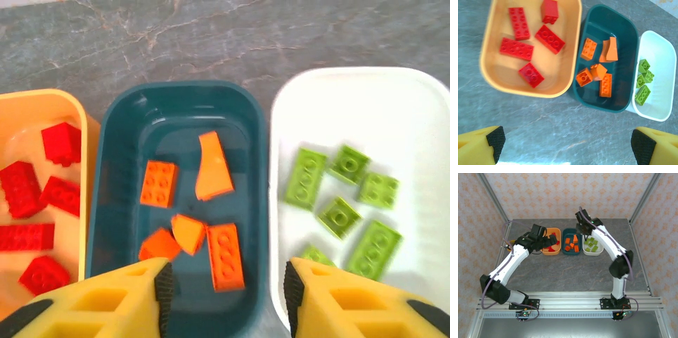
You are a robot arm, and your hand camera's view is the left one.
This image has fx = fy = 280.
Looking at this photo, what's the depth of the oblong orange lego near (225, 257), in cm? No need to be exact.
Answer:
29 cm
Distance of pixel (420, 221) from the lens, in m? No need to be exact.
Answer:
0.28 m
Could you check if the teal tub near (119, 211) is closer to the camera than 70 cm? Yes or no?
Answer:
yes
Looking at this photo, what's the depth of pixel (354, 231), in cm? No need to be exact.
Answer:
29 cm
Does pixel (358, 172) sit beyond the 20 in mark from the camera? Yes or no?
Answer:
no
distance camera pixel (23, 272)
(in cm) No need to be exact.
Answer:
32 cm
